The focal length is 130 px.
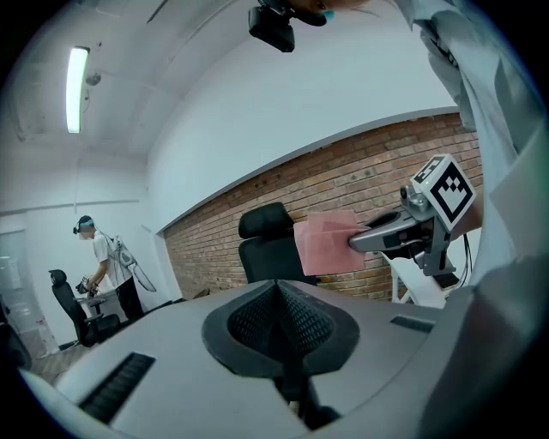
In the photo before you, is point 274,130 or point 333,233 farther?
point 274,130

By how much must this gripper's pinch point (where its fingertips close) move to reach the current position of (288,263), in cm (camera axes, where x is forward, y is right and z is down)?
(66.9, 8.3, 24.1)

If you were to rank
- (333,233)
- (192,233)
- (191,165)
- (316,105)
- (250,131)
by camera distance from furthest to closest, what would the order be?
(192,233), (191,165), (250,131), (316,105), (333,233)

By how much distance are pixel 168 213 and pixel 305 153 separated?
186.8cm

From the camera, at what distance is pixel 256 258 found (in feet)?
2.795

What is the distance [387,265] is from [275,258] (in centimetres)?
71.1

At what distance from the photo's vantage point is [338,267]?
0.657ft

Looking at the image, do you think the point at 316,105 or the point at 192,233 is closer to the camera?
the point at 316,105

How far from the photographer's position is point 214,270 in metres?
1.358

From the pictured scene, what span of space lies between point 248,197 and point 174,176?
1.138 meters

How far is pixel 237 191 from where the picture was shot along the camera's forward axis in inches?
42.53

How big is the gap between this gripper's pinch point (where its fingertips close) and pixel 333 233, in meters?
0.122

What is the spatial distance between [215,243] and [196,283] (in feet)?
3.151

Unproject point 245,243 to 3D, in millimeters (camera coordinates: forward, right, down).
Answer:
(910, -203, 191)

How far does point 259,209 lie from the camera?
0.828 m

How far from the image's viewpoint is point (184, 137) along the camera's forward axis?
120.6 cm

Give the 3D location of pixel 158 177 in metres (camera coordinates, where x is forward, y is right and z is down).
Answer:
(1.672, -1.909, -0.654)

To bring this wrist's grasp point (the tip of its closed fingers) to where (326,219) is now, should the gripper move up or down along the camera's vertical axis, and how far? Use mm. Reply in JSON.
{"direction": "up", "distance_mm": 48}

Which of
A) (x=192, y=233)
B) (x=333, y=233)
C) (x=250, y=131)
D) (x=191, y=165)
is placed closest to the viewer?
(x=333, y=233)

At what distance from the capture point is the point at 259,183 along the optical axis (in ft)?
3.185

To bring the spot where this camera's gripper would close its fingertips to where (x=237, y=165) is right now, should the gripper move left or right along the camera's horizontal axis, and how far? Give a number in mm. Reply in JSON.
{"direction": "left", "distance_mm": 271}

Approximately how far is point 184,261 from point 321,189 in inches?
83.89

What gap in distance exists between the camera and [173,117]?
1.382 m

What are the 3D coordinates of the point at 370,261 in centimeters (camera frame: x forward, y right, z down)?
(66.9, 59.3, 28.1)

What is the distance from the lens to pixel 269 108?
71.3 cm

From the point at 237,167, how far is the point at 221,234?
2.241 ft

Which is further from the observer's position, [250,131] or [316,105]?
[250,131]
